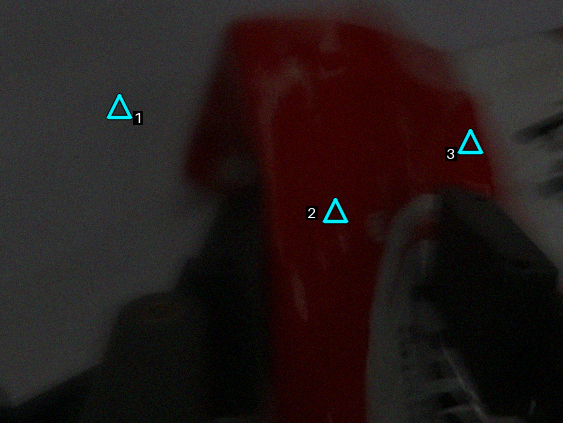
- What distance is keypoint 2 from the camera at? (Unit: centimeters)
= 8.8
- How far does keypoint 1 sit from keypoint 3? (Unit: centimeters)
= 7.8
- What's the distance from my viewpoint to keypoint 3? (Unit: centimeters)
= 11.4
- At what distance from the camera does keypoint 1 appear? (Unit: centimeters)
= 12.2
